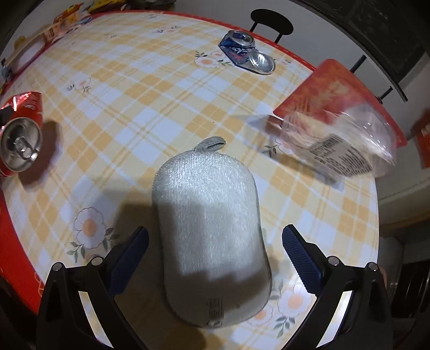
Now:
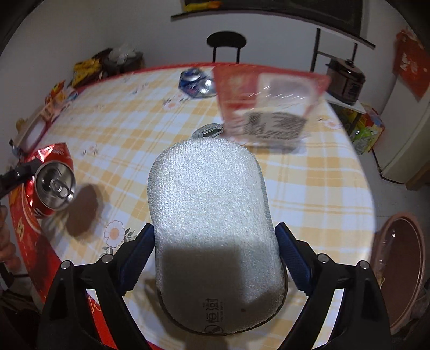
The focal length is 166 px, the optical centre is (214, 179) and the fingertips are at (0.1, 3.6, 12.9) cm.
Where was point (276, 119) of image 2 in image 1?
[348, 153]
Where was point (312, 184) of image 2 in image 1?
[342, 230]
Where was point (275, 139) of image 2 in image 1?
[326, 167]
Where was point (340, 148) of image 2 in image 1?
[371, 200]
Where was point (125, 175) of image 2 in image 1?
[120, 138]
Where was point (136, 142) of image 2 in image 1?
[147, 92]
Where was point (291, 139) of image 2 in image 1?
[339, 173]
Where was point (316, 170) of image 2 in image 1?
[348, 215]
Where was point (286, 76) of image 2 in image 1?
[380, 116]
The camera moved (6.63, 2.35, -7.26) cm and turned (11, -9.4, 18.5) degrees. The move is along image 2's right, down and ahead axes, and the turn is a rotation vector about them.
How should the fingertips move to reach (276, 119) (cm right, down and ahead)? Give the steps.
Match in image 1: (348, 153)
Lens distortion: too large to triangulate
Depth ≈ 18.1 cm
Right of the camera ≈ 7.6 cm
Down from the camera ≈ -7.2 cm
From the fingertips = (right, down, depth) − fingertips = (7.6, -7.2, 18.1) − (0.1, 3.6, 12.9) = (7.5, -10.8, 5.2) cm
Between the fingers? no
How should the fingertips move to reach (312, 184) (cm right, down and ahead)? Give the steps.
Match in image 1: (342, 230)
Lens distortion: too large to triangulate
Depth ≈ 18.2 cm
Right of the camera ≈ 12.4 cm
Down from the camera ≈ 0.7 cm
From the fingertips = (right, down, depth) − fingertips = (12.4, 0.7, 18.2) − (0.1, 3.6, 12.9) = (12.3, -2.9, 5.3) cm
Between the fingers? no
